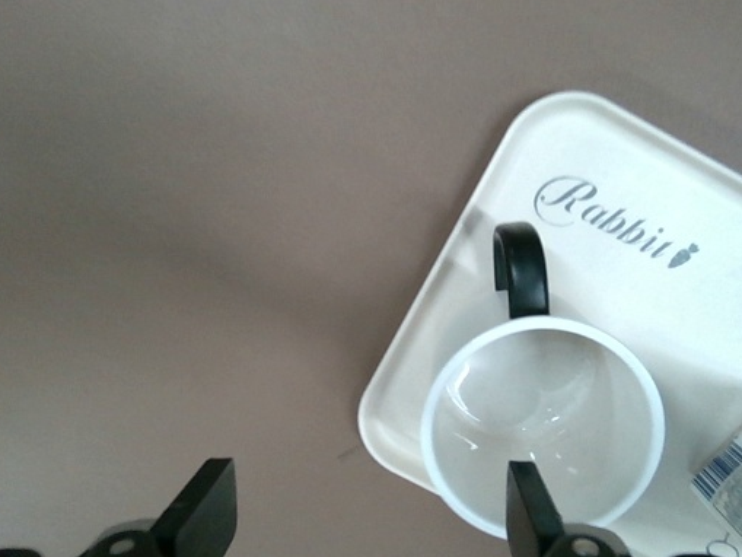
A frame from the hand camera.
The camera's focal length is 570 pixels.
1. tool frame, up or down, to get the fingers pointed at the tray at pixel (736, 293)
up
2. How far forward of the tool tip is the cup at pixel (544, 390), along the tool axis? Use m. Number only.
0.142
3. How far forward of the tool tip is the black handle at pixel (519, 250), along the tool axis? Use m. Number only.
0.070
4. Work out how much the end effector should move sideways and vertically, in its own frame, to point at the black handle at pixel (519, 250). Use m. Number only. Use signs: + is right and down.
[0.056, -0.071]
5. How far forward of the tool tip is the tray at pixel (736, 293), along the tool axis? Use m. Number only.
0.133
